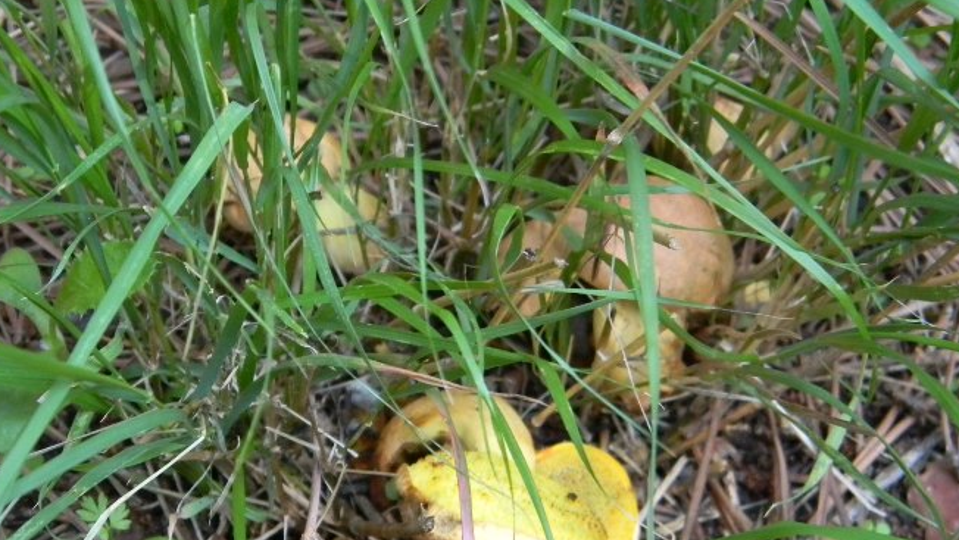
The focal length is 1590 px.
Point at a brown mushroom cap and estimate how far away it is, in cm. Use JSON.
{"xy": [324, 205], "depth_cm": 52.1}
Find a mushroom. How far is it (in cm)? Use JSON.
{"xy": [508, 502], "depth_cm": 48.0}
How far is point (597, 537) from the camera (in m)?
0.499
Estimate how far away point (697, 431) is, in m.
0.556
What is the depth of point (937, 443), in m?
0.577
